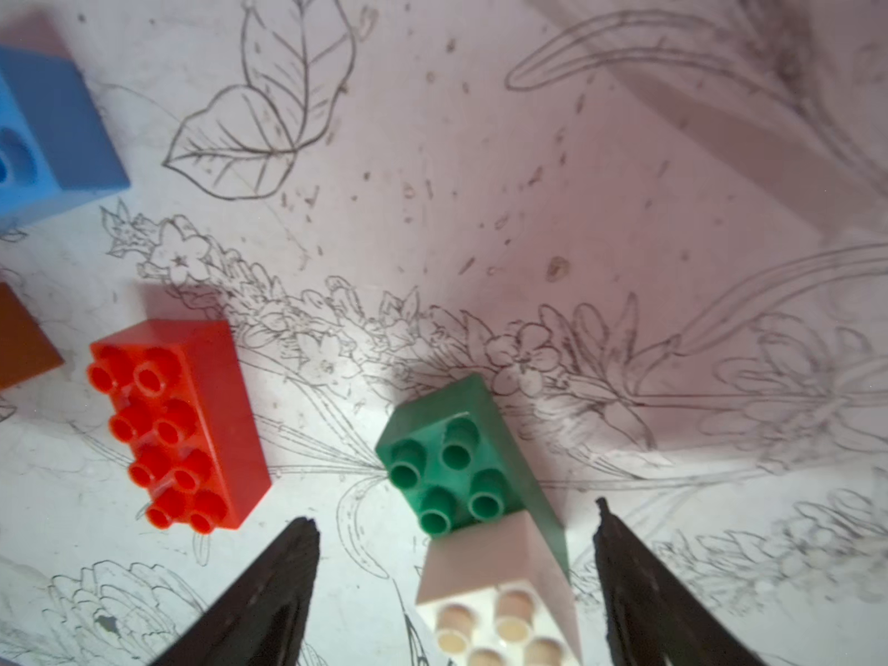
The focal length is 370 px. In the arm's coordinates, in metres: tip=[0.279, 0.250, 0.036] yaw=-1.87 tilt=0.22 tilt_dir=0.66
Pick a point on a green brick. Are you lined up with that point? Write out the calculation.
Green brick: pixel (448, 460)
Spot straight below the gripper: (461, 514)
Gap right in the image ≈ -0.003 m
Gap up in the image ≈ 0.017 m
Image right, in the arm's axes = (cos(yaw), sin(yaw)) = (cos(-1.87), sin(-1.87)) = (-0.295, -0.956)
Image up, in the arm's axes = (-sin(yaw), cos(yaw)) = (0.956, -0.295)
Move = gap right * image right + gap up * image up = -0.003 * (-0.295, -0.956) + 0.017 * (0.956, -0.295) = (0.017, -0.002) m
Goal = tip + move = (0.279, 0.250) + (0.017, -0.002) = (0.296, 0.248) m
Distance to move = sqrt(0.017^2 + (-0.002)^2) = 0.017 m
Lined up (within 0.02 m)? 0.017 < 0.02, so yes
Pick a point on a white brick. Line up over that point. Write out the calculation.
White brick: pixel (498, 599)
Spot straight below the gripper: (461, 514)
Gap right in the image ≈ 0.012 m
Gap up in the image ≈ -0.007 m
Image right, in the arm's axes = (cos(yaw), sin(yaw)) = (cos(-1.87), sin(-1.87)) = (-0.295, -0.956)
Image up, in the arm's axes = (-sin(yaw), cos(yaw)) = (0.956, -0.295)
Move = gap right * image right + gap up * image up = 0.012 * (-0.295, -0.956) + (-0.007) * (0.956, -0.295) = (-0.010, -0.009) m
Goal = tip + move = (0.279, 0.250) + (-0.010, -0.009) = (0.269, 0.241) m
Distance to move = sqrt((-0.010)^2 + (-0.009)^2) = 0.013 m
Lined up before the move (within 0.02 m)? 0.013 < 0.02, so yes
